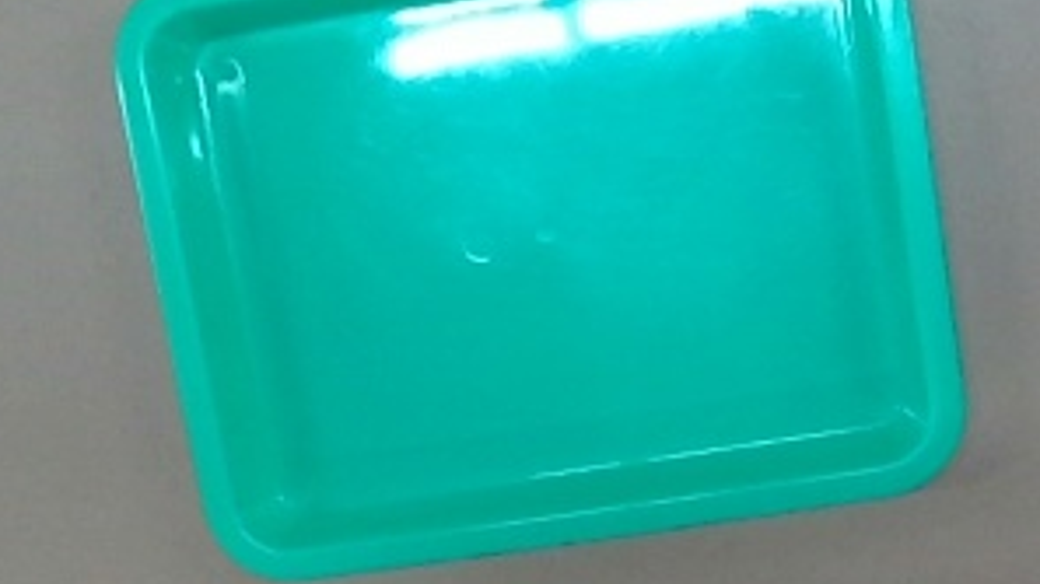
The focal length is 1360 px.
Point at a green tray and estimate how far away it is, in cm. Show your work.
Position in the image: (544, 208)
Edge pixels: (161, 287), (929, 166)
Size in pixels = √((929 - 161)² + (287 - 166)²) = 777 px
True size ≈ 33.1 cm
Depth = focal length · true size / size in pixels = 1360 · 33.1 / 777 = 57.9 cm
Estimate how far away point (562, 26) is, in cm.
58.5
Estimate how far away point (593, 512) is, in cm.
58.6
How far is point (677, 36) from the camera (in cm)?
58.3
